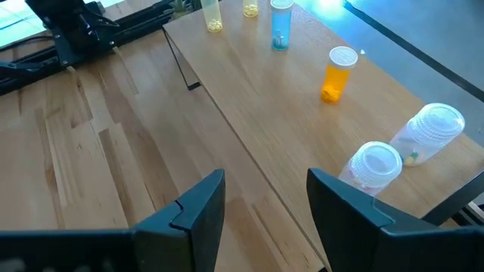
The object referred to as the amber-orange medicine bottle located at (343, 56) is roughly 0.063 metres long.
